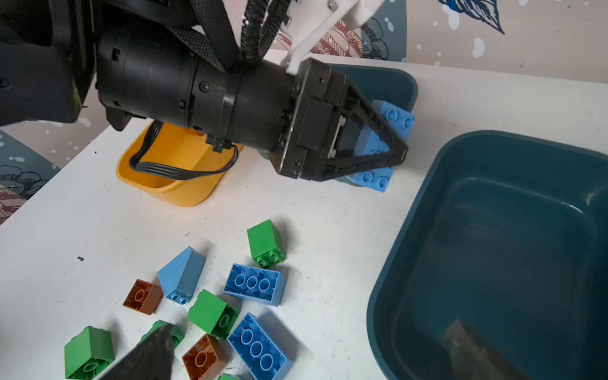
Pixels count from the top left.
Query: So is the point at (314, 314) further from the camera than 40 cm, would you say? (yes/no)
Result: No
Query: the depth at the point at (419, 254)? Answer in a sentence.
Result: The point at (419, 254) lies at roughly 29.3 cm from the camera.
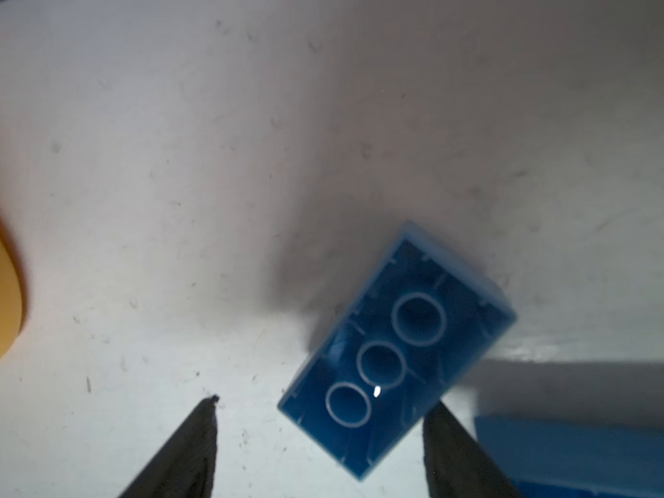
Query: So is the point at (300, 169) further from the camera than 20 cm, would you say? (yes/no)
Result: No
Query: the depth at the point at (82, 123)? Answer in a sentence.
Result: The point at (82, 123) lies at roughly 12.2 cm from the camera.
